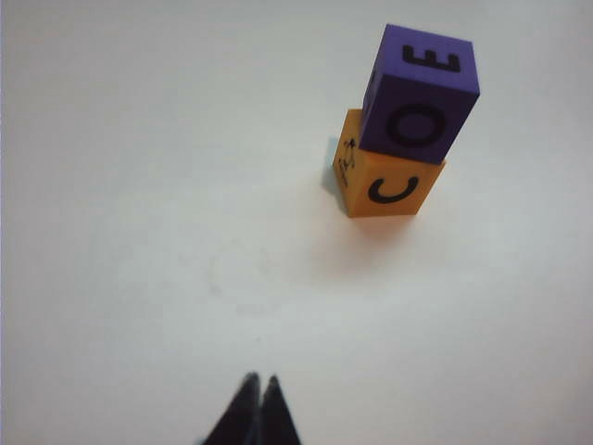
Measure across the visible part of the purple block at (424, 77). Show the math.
Real span ≈ 6.9 cm
Endpoints: (408, 157), (434, 34)
Apparent span = √((434 - 408)² + (157 - 34)²) = 126 px
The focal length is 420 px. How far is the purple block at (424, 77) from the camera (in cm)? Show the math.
Distance = focal length × real span / apparent span = 420 × 6.9 / 126 = 23.0 cm
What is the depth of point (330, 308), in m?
0.24
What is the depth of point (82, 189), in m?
0.27
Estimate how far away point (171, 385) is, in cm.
20.5
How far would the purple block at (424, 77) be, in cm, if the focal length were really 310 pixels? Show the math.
Distance = focal length × real span / apparent span = 310 × 6.9 / 126 = 17.0 cm
